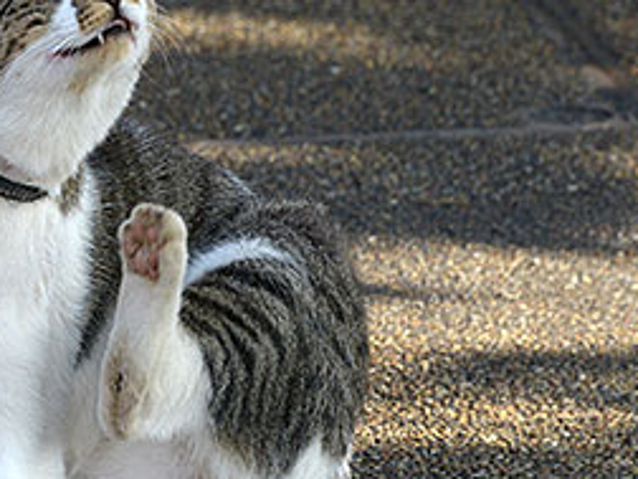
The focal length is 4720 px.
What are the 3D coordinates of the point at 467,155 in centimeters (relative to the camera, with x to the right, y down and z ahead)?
(36, -20, 1138)

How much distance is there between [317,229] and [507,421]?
4.17 feet

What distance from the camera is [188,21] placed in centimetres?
1259

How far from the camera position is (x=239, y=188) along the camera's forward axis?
8103 mm

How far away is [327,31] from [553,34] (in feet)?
2.00

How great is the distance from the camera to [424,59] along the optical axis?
40.3 ft

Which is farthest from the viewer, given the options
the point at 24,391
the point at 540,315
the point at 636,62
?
the point at 636,62

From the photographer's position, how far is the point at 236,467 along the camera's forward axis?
293 inches

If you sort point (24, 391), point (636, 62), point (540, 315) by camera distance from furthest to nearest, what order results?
point (636, 62), point (540, 315), point (24, 391)

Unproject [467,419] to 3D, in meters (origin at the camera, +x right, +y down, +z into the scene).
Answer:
(0.29, 0.35, 9.17)

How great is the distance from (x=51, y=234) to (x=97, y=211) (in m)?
0.27

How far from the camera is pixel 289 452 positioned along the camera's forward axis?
24.8 ft

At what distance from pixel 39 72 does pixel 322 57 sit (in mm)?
5377

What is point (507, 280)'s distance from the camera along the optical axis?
1029 centimetres

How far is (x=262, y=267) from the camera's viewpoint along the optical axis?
25.0 feet

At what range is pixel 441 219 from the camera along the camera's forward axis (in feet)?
35.4

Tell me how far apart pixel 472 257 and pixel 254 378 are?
310cm

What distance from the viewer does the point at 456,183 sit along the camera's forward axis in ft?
36.5

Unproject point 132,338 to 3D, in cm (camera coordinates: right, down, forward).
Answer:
(-27, 14, 688)

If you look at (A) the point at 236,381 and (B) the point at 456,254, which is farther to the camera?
(B) the point at 456,254

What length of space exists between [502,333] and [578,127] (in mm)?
1911

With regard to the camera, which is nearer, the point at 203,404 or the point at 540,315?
the point at 203,404

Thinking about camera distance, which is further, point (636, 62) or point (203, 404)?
point (636, 62)
